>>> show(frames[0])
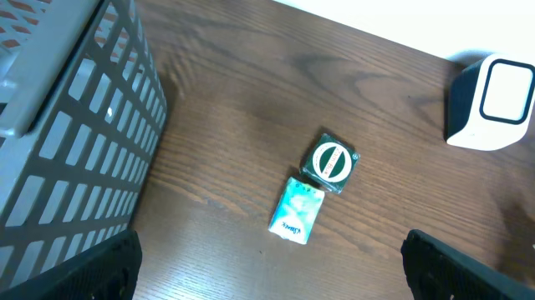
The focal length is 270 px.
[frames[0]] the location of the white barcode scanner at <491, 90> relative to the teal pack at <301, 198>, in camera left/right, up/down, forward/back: 0.26 m to the right, 0.15 m up and 0.02 m forward
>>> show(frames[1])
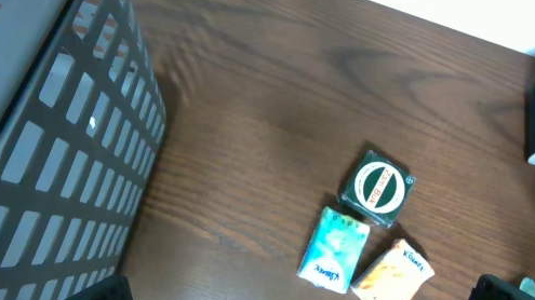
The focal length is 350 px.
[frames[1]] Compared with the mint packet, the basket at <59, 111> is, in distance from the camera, closer.
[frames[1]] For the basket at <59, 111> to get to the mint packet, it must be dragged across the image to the right.
